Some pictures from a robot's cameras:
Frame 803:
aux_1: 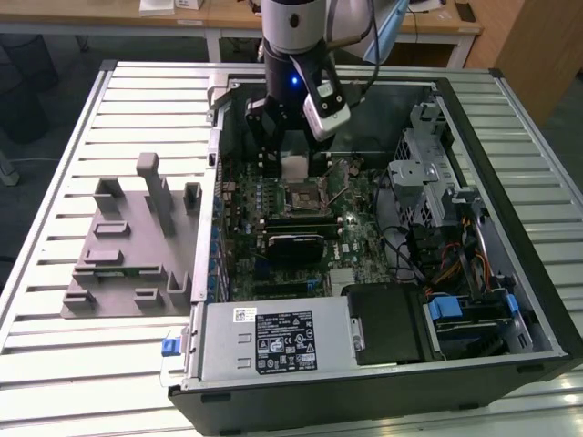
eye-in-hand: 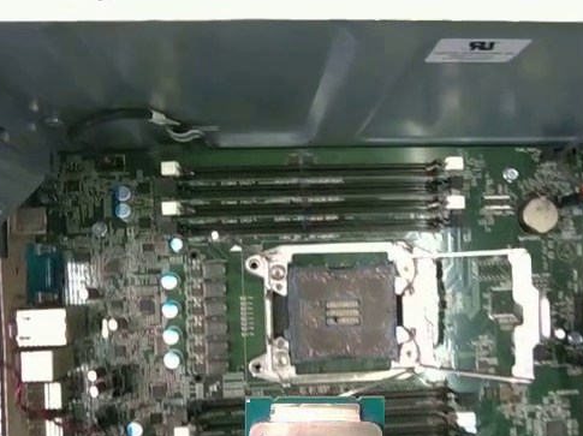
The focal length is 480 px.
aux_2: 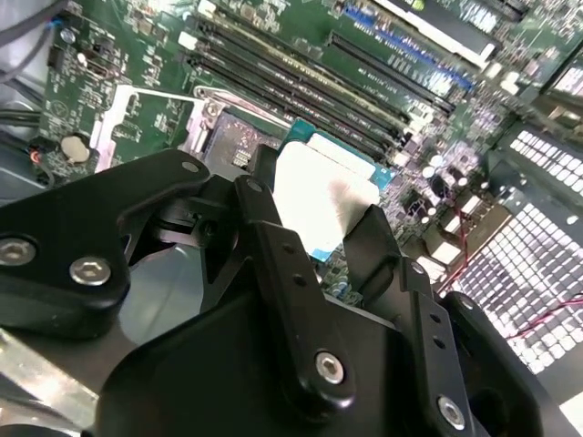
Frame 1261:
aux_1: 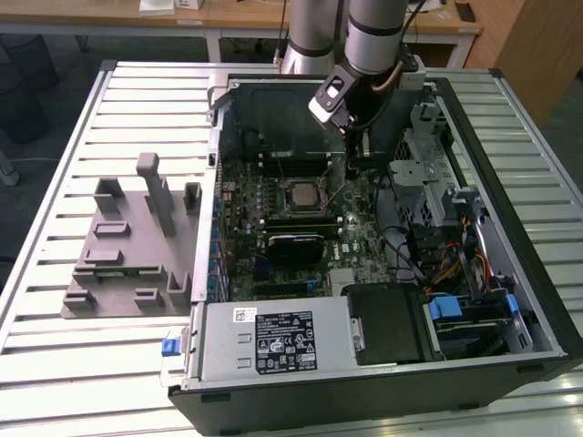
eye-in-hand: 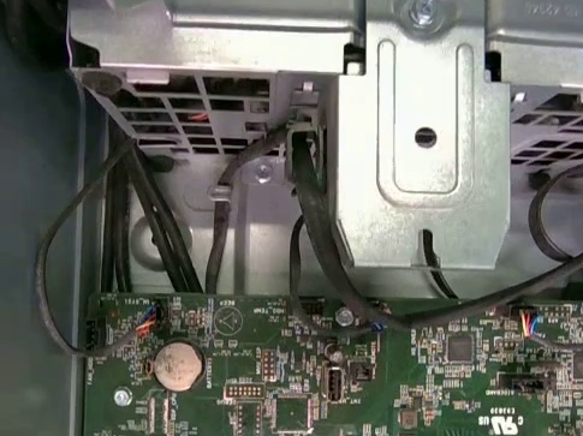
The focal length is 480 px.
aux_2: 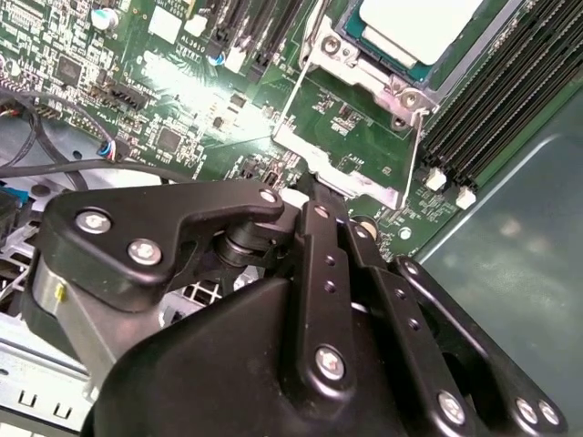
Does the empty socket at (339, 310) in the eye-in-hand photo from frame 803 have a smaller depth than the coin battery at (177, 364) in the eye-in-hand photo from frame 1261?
No.
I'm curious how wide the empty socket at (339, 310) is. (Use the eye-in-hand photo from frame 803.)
5.9 cm.
